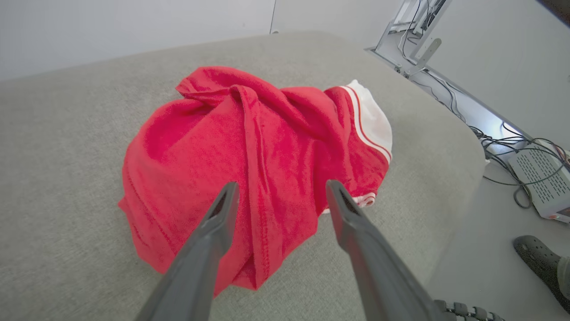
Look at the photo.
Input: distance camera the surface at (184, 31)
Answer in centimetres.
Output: 49.5 cm
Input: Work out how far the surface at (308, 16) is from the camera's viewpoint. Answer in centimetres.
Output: 78.6 cm
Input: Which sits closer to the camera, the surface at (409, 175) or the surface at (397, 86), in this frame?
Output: the surface at (409, 175)
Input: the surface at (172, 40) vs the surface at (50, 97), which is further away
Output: the surface at (172, 40)
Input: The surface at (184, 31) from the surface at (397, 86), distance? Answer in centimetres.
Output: 48.2 cm
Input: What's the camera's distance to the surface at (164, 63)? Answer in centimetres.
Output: 31.8 cm
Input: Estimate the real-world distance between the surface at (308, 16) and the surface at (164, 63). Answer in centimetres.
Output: 65.5 cm
